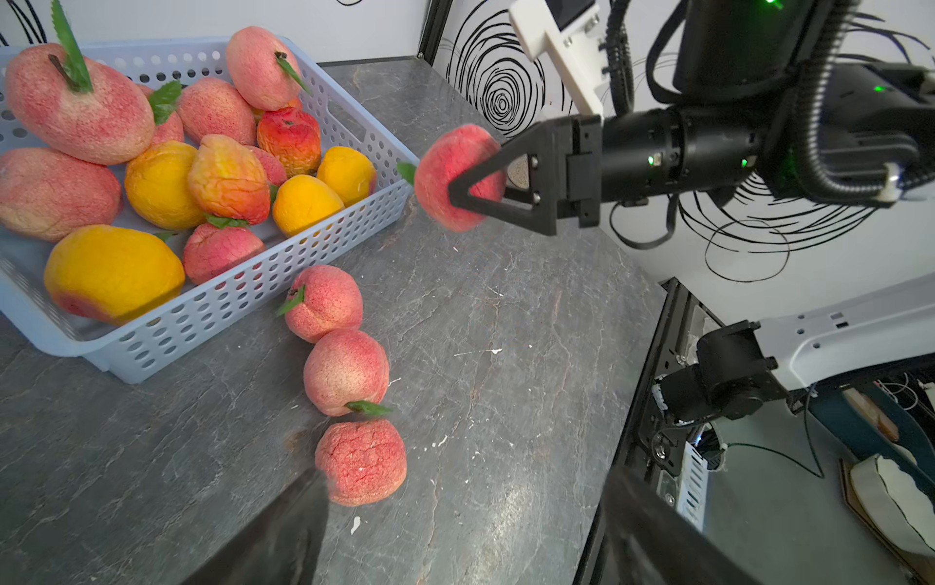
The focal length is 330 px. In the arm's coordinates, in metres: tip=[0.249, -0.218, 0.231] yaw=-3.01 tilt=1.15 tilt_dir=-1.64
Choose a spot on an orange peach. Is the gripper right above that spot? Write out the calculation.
Orange peach: pixel (229, 187)
Going straight down, the gripper lands at: (349, 526)
Offset right in the image ≈ -0.152 m
Offset up in the image ≈ 0.211 m
Image right, in the arm's axes = (cos(yaw), sin(yaw)) = (cos(-3.01), sin(-3.01)) = (-0.991, -0.131)
Image up, in the arm's axes = (-sin(yaw), cos(yaw)) = (0.131, -0.991)
Move = offset right × image right + offset up × image up = -0.152 × (-0.991, -0.131) + 0.211 × (0.131, -0.991) = (0.178, -0.189) m
New position = tip + move = (0.249, -0.218) + (0.178, -0.189) = (0.427, -0.407) m
Distance to move = √(0.178² + (-0.189)²) = 0.260 m
Lined up (within 0.02 m)? 0.260 ≥ 0.02, so no
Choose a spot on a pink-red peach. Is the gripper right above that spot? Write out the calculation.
Pink-red peach: pixel (345, 364)
Going straight down, the gripper lands at: (349, 526)
Offset right in the image ≈ -0.032 m
Offset up in the image ≈ 0.095 m
Image right, in the arm's axes = (cos(yaw), sin(yaw)) = (cos(-3.01), sin(-3.01)) = (-0.991, -0.131)
Image up, in the arm's axes = (-sin(yaw), cos(yaw)) = (0.131, -0.991)
Move = offset right × image right + offset up × image up = -0.032 × (-0.991, -0.131) + 0.095 × (0.131, -0.991) = (0.044, -0.090) m
New position = tip + move = (0.249, -0.218) + (0.044, -0.090) = (0.293, -0.308) m
Distance to move = √(0.044² + (-0.090)²) = 0.100 m
Lined up (within 0.02 m)? 0.100 ≥ 0.02, so no
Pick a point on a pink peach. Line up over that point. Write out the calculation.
Pink peach: pixel (219, 248)
Going straight down, the gripper lands at: (349, 526)
Offset right in the image ≈ -0.148 m
Offset up in the image ≈ 0.173 m
Image right, in the arm's axes = (cos(yaw), sin(yaw)) = (cos(-3.01), sin(-3.01)) = (-0.991, -0.131)
Image up, in the arm's axes = (-sin(yaw), cos(yaw)) = (0.131, -0.991)
Move = offset right × image right + offset up × image up = -0.148 × (-0.991, -0.131) + 0.173 × (0.131, -0.991) = (0.169, -0.152) m
New position = tip + move = (0.249, -0.218) + (0.169, -0.152) = (0.418, -0.370) m
Distance to move = √(0.169² + (-0.152)²) = 0.227 m
Lined up before moving (within 0.02 m)? 0.227 ≥ 0.02, so no
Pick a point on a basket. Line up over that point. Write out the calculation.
Basket: pixel (131, 350)
Going straight down, the gripper lands at: (349, 526)
Offset right in the image ≈ -0.167 m
Offset up in the image ≈ 0.088 m
Image right, in the arm's axes = (cos(yaw), sin(yaw)) = (cos(-3.01), sin(-3.01)) = (-0.991, -0.131)
Image up, in the arm's axes = (-sin(yaw), cos(yaw)) = (0.131, -0.991)
Move = offset right × image right + offset up × image up = -0.167 × (-0.991, -0.131) + 0.088 × (0.131, -0.991) = (0.177, -0.065) m
New position = tip + move = (0.249, -0.218) + (0.177, -0.065) = (0.426, -0.283) m
Distance to move = √(0.177² + (-0.065)²) = 0.189 m
Lined up before moving (within 0.02 m)? 0.189 ≥ 0.02, so no
